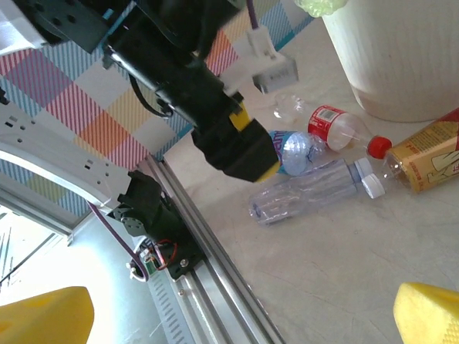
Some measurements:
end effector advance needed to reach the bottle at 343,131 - 38 cm
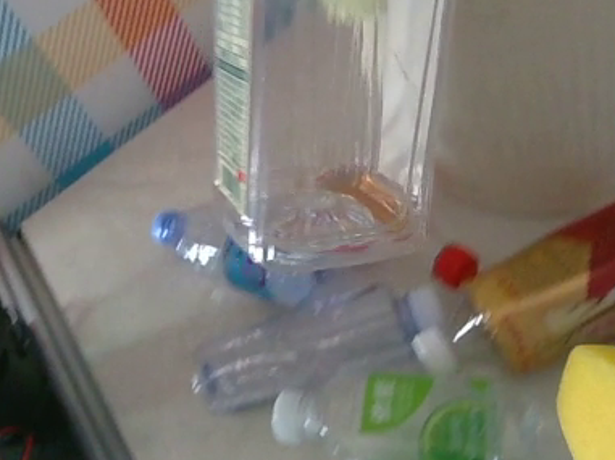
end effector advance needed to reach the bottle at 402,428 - 19 cm
